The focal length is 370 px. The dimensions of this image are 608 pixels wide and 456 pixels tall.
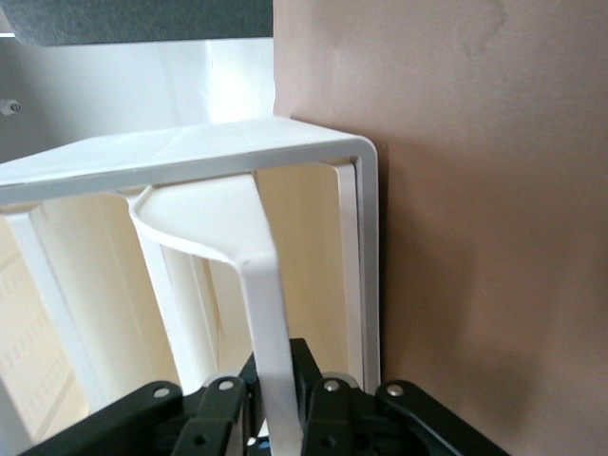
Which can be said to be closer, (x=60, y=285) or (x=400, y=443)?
(x=400, y=443)

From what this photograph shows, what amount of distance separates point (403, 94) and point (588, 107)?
120mm

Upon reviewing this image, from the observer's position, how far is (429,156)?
200 mm

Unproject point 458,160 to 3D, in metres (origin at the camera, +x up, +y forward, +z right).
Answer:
(0.034, 0.176, 0.072)

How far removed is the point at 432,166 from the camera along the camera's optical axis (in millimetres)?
198

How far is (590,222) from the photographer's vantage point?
0.374 feet

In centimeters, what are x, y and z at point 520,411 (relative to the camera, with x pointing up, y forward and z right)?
(-7.7, 15.6, 9.1)

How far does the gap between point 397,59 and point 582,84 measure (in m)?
0.127

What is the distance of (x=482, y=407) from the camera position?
0.182 metres

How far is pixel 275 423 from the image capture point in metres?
0.139

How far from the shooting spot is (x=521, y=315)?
0.148 m

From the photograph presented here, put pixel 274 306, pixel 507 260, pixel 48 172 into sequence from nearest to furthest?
1. pixel 274 306
2. pixel 507 260
3. pixel 48 172

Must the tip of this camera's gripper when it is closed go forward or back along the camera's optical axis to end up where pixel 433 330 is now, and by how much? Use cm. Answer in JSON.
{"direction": "forward", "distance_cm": 5.6}

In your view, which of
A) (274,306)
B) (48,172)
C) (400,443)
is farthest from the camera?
(48,172)

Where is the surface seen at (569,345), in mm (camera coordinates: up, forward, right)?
(-39, 127, 91)

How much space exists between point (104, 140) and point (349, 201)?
298mm

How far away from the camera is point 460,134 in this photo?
0.563 ft

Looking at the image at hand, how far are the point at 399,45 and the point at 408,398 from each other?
19.3 centimetres

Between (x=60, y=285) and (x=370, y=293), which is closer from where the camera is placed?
(x=60, y=285)

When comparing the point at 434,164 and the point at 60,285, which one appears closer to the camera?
the point at 434,164

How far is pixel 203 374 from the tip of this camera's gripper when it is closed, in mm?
155

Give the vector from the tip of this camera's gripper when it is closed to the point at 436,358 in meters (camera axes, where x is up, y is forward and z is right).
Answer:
(-0.014, 0.057, 0.089)

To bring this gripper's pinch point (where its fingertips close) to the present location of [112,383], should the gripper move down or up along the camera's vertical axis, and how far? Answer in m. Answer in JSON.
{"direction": "down", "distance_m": 0.055}

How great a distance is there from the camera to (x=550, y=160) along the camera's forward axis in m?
0.125

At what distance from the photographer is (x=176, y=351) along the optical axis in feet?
0.887

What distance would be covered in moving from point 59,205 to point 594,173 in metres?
0.280

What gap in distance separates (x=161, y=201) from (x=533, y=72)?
0.176 m
